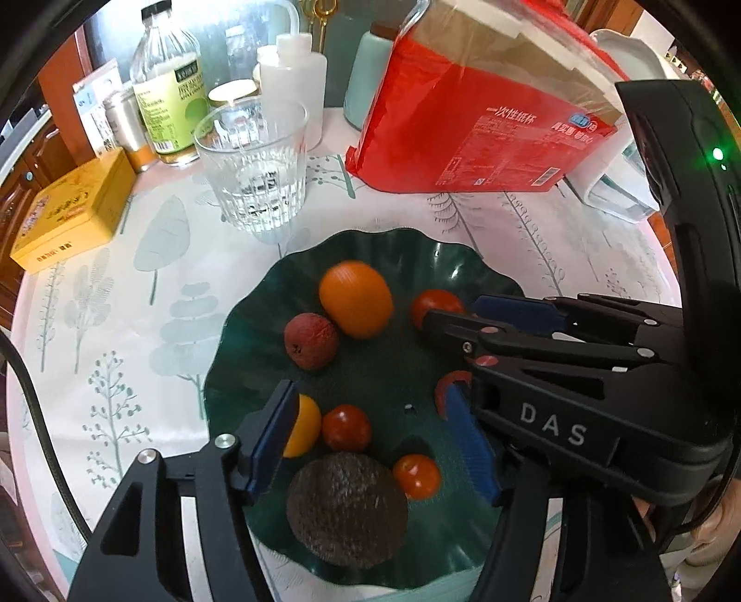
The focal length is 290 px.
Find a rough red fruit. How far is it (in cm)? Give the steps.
Location: (310, 341)
Endpoints: (290, 319), (331, 360)
Span in the image = √((331 - 290)² + (360 - 319)²) = 58 px
Real span ≈ 3.3 cm
Distance from the camera = focal length · real span / span in the image = 290 · 3.3 / 58 = 16.5 cm
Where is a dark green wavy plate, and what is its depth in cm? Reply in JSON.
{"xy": [463, 260], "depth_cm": 20.2}
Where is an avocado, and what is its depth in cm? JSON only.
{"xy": [348, 510], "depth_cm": 9.9}
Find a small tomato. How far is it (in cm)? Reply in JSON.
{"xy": [346, 427], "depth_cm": 14.3}
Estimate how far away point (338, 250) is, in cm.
18.9
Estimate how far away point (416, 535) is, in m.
0.140
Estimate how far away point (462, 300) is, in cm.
20.4
